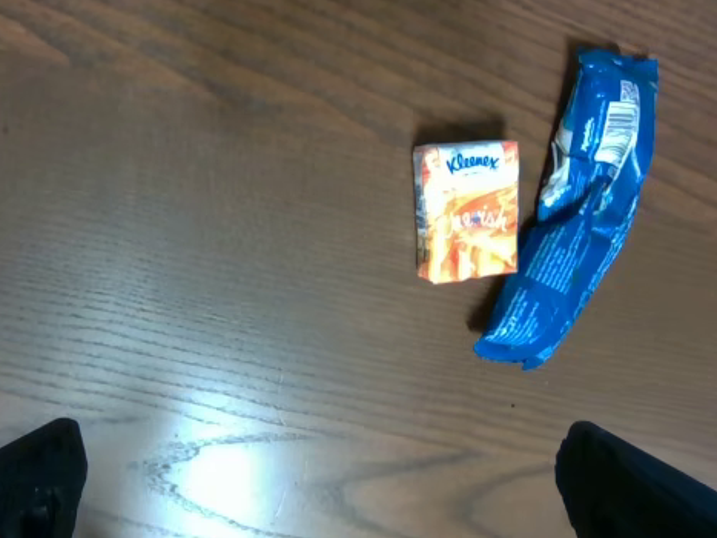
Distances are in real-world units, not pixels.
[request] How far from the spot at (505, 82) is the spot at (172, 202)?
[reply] That's roughly 7.8 inches.
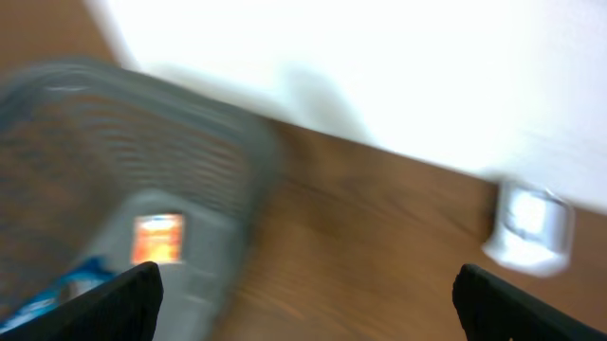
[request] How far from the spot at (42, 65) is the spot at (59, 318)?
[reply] That's roughly 15.0 inches.
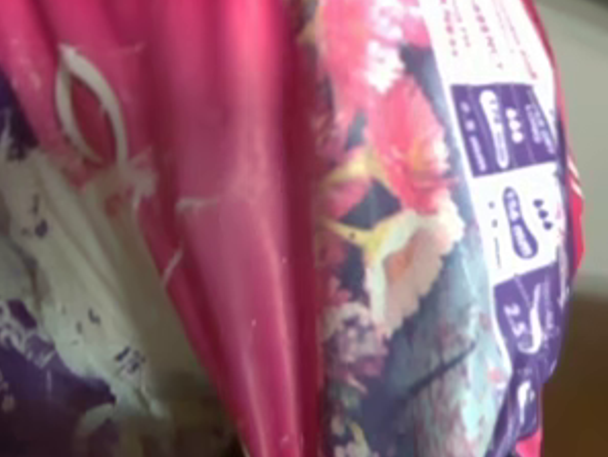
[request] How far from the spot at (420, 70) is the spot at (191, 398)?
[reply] That's roughly 1.8 inches.
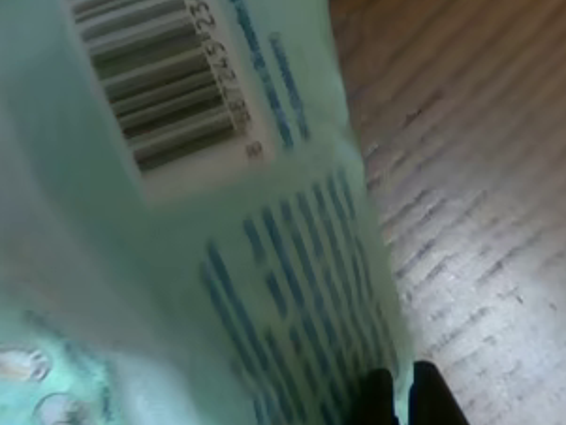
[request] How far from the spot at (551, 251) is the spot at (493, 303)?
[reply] That's roughly 0.6 inches.
